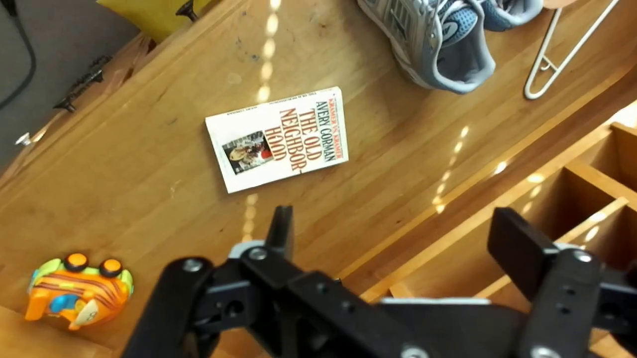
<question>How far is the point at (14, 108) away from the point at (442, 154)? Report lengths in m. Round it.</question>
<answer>1.21</answer>
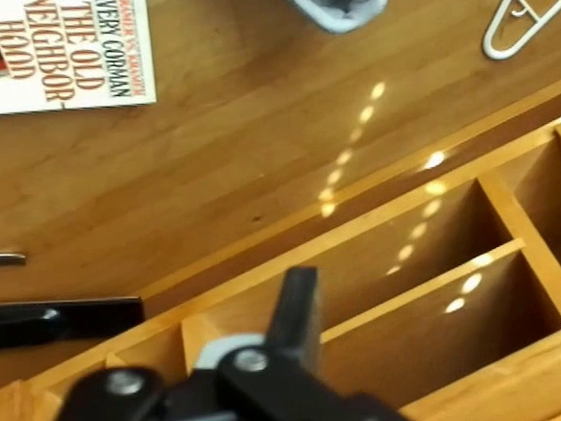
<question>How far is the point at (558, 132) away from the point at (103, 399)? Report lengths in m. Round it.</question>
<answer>0.52</answer>
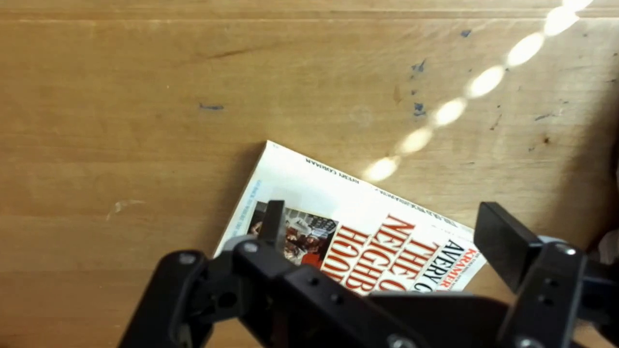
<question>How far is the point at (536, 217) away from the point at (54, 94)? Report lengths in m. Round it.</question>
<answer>0.33</answer>
